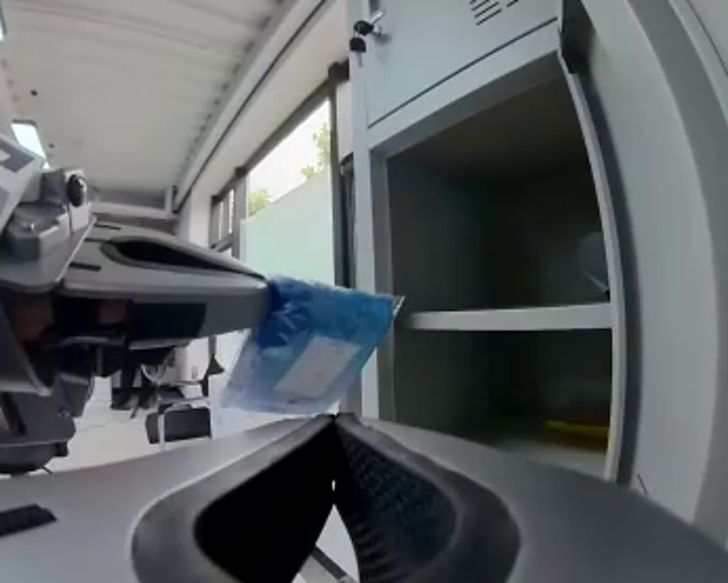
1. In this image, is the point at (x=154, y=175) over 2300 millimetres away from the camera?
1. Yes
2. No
1
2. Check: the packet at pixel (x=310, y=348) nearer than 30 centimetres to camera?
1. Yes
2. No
1
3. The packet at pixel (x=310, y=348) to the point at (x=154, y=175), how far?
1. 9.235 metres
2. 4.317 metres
2
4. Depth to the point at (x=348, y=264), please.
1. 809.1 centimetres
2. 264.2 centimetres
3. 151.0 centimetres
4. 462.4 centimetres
3
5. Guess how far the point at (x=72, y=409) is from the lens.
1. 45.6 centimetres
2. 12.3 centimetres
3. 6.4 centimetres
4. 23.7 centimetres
2
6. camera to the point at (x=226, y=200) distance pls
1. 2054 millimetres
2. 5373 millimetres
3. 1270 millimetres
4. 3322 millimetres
4
